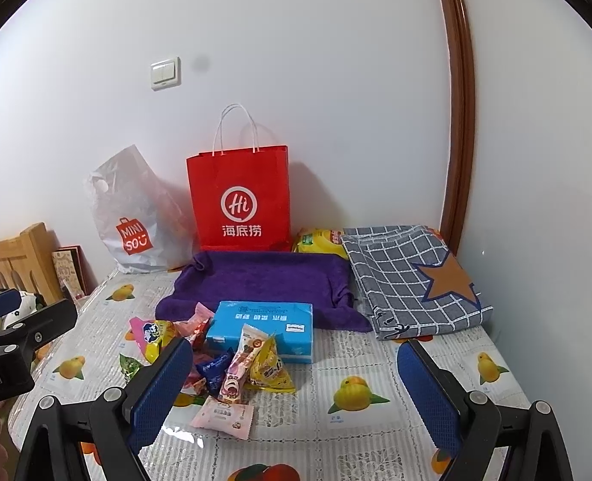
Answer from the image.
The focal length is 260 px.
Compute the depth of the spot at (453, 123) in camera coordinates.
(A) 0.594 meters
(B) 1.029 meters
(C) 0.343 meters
A
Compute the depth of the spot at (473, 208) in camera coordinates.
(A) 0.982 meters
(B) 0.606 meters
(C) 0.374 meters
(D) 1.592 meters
B
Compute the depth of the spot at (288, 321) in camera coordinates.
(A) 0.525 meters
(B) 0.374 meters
B
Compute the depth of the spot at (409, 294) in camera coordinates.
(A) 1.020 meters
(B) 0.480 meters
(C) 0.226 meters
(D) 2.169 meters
B
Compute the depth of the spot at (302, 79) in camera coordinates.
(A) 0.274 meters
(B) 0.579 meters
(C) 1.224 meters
B
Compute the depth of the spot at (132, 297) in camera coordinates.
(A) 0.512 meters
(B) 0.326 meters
A
